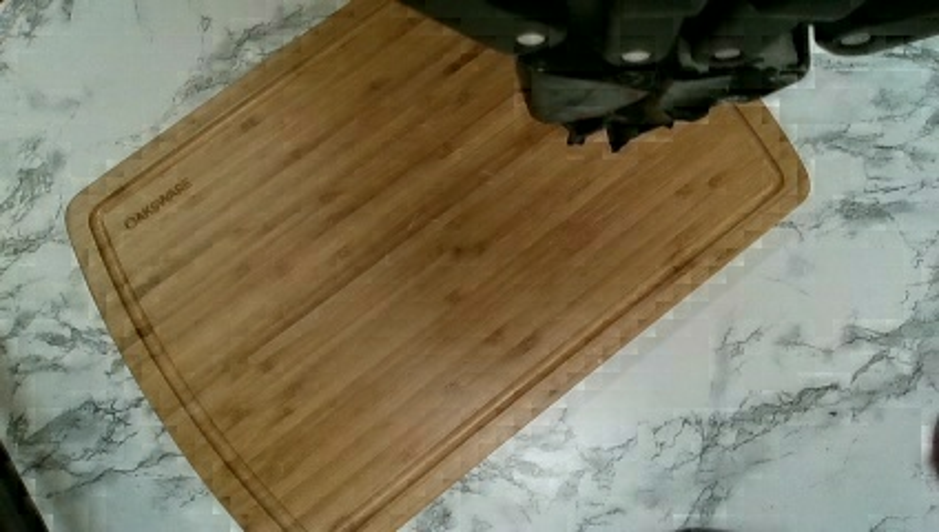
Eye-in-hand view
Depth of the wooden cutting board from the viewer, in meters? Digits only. 0.430
